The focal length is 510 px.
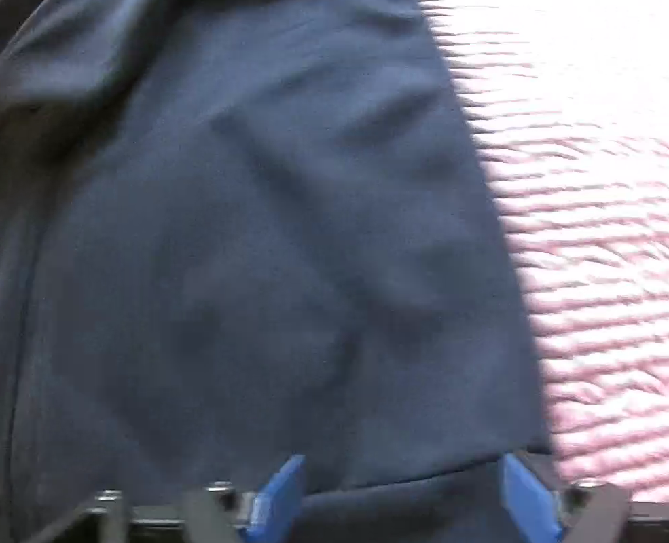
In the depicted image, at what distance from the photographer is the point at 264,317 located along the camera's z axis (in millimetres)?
226

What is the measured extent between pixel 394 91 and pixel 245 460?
0.208m

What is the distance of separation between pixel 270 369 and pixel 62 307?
12.1 cm

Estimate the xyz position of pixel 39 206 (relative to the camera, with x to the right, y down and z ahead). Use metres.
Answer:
(-0.183, -0.046, 0.275)

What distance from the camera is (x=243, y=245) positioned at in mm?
241

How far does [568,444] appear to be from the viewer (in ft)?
0.630

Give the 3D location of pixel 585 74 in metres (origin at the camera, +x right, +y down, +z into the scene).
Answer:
(0.152, -0.131, 0.275)

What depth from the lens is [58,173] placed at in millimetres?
284

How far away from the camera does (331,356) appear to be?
217 mm

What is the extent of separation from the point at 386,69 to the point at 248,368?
7.36 inches

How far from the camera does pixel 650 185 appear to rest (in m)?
0.238

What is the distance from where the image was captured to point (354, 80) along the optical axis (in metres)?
0.281

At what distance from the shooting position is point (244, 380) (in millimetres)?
218

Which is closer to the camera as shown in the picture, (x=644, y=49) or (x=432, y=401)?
(x=432, y=401)

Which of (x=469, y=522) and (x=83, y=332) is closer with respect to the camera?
(x=469, y=522)

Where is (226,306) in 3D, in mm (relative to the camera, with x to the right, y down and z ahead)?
(-50, 15, 230)

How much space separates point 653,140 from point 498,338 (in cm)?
16.2

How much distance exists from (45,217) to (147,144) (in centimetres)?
7.5

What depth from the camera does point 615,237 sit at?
22.7cm

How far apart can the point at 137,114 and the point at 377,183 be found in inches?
6.48

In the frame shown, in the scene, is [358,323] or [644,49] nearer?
[358,323]
